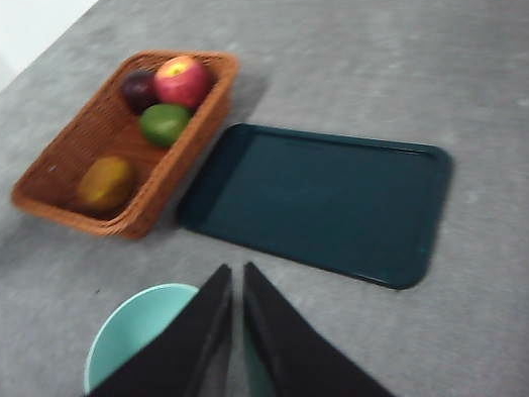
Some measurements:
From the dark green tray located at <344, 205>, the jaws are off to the left as seen in the photo.
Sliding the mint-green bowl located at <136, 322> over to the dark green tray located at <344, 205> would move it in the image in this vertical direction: up.
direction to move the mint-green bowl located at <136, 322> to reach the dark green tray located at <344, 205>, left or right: right
